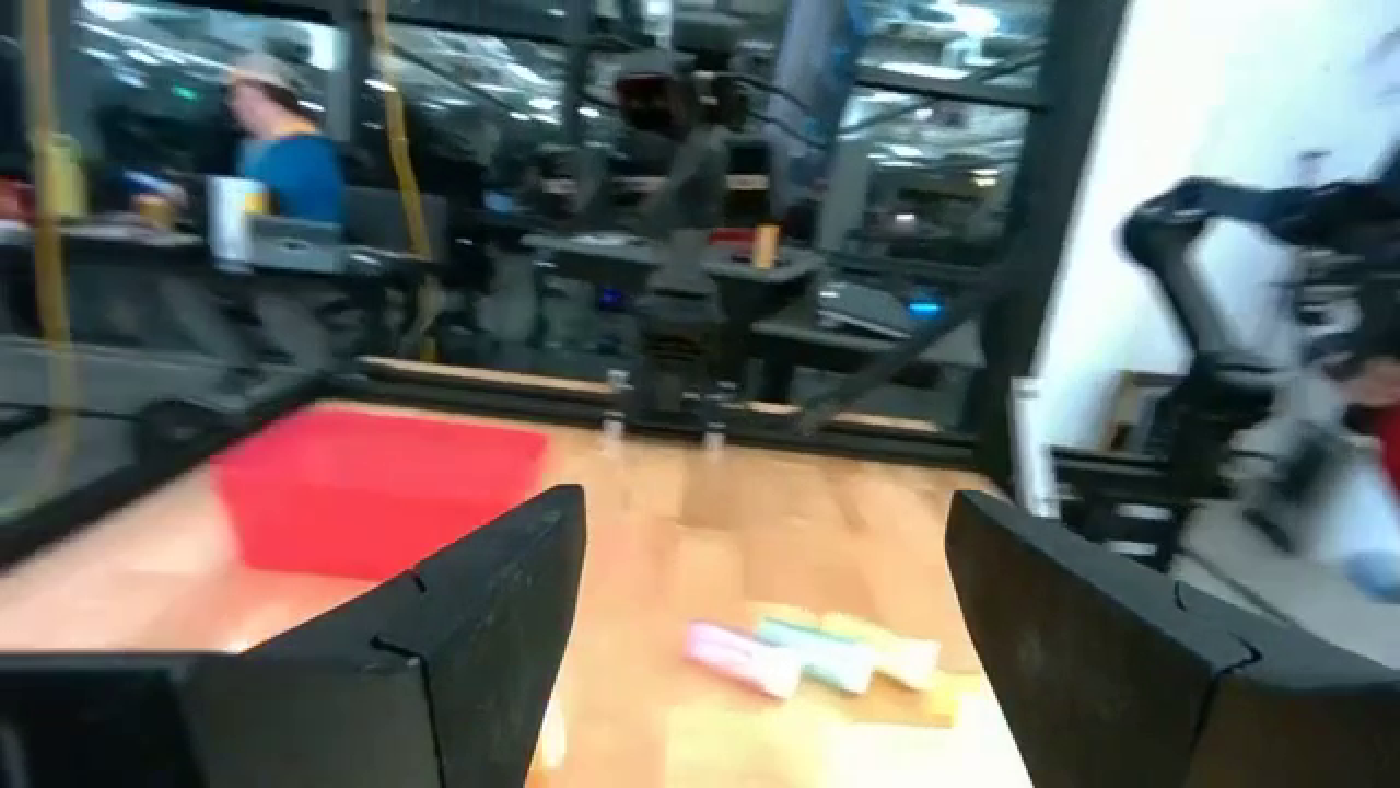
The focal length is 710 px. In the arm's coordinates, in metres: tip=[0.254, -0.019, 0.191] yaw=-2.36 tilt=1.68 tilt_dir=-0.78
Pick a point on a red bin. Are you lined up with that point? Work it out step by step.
Red bin: at (357, 489)
Going straight down, the gripper lands: below the picture
Error right in the picture ≈ -0.196 m
Error up in the picture ≈ 0.281 m
Picture right, in the arm's axes = (cos(yaw), sin(yaw)) = (cos(-2.36), sin(-2.36)) = (-0.710, -0.704)
Picture up, in the arm's axes = (-sin(yaw), cos(yaw)) = (0.704, -0.710)
Move = error right × picture right + error up × picture up = -0.196 × (-0.710, -0.704) + 0.281 × (0.704, -0.710) = (0.337, -0.062) m
Target = tip + move = (0.254, -0.019) + (0.337, -0.062) = (0.591, -0.081) m
Distance to move = √(0.337² + (-0.062)²) = 0.343 m
Lined up (within 0.02 m)? 0.343 ≥ 0.02, so no
